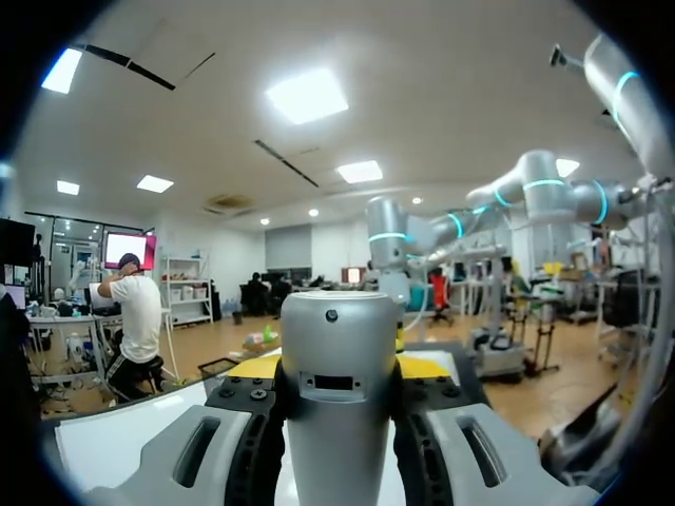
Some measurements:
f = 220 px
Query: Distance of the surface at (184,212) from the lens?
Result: ~164.0 in
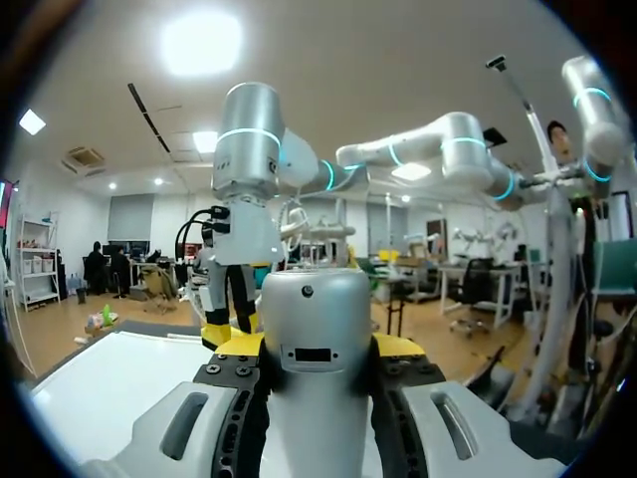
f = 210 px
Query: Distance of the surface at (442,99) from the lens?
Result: ~64.0 in
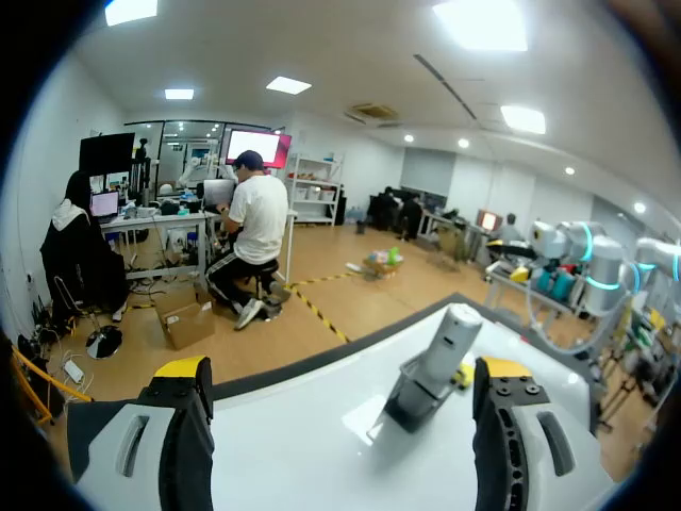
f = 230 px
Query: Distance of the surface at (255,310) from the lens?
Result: ~60.9 in
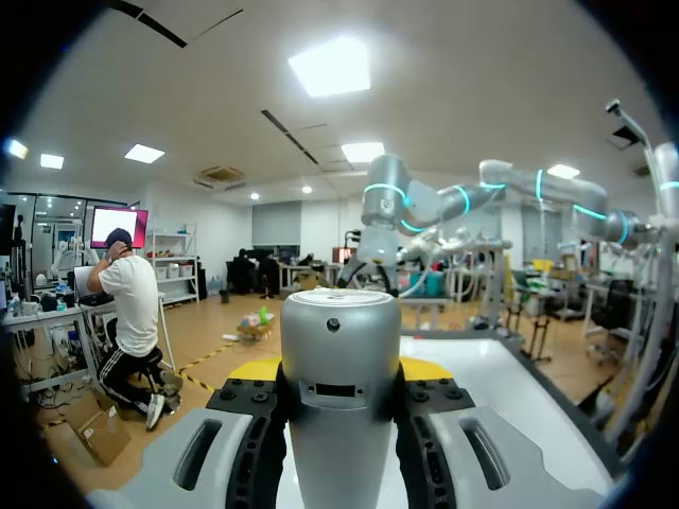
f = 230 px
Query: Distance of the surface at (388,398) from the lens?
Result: ~3.0 in
